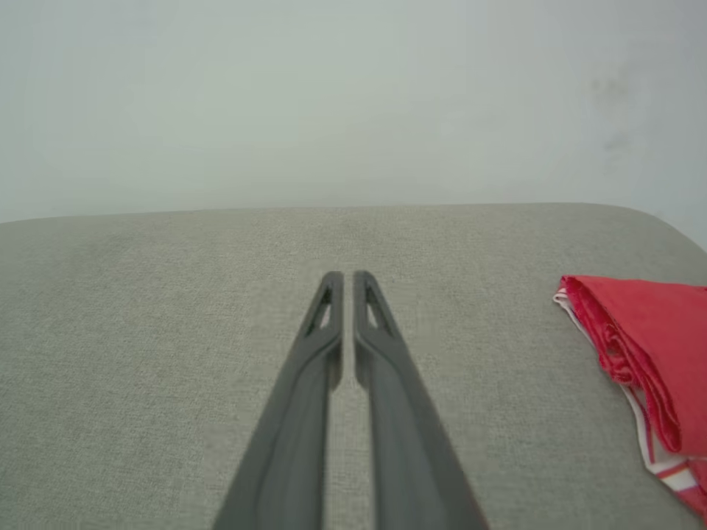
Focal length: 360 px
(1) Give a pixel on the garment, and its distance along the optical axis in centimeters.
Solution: [706, 367], 22 centimetres
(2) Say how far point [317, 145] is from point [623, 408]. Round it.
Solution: They're about 56 centimetres apart.
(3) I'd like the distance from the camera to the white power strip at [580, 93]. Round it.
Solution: I can't answer that: there isn't a white power strip in the photo.
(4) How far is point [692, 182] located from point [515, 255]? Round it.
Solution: It's about 49 centimetres.
